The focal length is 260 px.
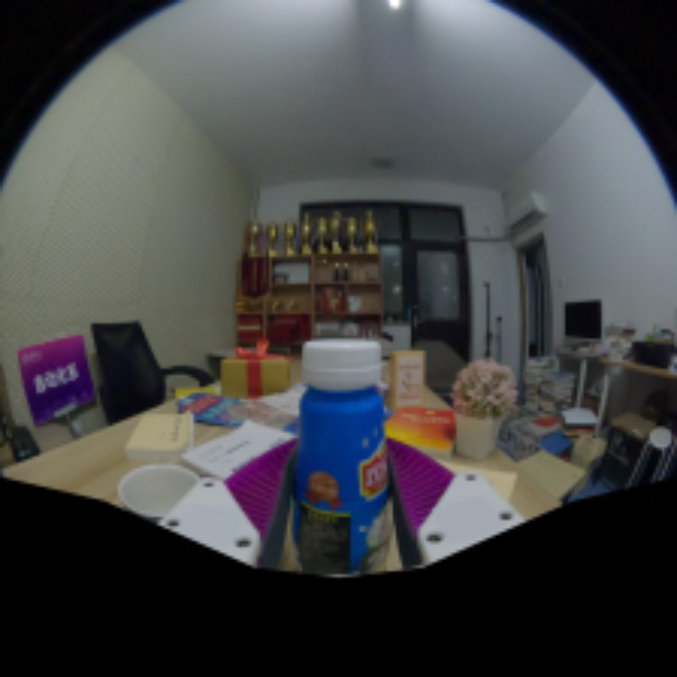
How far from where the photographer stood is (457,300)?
328.3 centimetres

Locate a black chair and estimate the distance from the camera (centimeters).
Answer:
[137,364], 124.0 centimeters

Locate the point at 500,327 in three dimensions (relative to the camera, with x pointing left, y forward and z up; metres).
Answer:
(-2.138, 3.067, 0.122)

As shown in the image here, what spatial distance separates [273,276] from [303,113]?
203.4 cm

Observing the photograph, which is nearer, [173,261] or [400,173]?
[173,261]

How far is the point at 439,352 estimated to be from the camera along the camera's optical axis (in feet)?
9.05

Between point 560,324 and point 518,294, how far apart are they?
3.696 ft

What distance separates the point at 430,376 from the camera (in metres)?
2.40

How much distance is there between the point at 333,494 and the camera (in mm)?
95

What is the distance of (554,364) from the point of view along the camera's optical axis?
181.4cm

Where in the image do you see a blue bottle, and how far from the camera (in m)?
(340, 460), 0.095 m

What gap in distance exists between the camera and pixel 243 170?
9.148 feet

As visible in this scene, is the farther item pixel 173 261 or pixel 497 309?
pixel 497 309

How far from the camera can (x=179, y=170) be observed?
5.593 ft

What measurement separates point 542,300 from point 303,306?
312.8 centimetres

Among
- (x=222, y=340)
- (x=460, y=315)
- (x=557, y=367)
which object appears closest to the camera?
(x=557, y=367)

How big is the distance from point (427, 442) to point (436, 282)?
126.72 inches

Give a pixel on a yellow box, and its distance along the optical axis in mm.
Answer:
(158, 430), 382 mm

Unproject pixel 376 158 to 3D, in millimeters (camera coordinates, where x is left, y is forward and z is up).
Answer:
(-450, 2722, 2224)

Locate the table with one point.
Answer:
(92,460)

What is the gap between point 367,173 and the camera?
3103mm
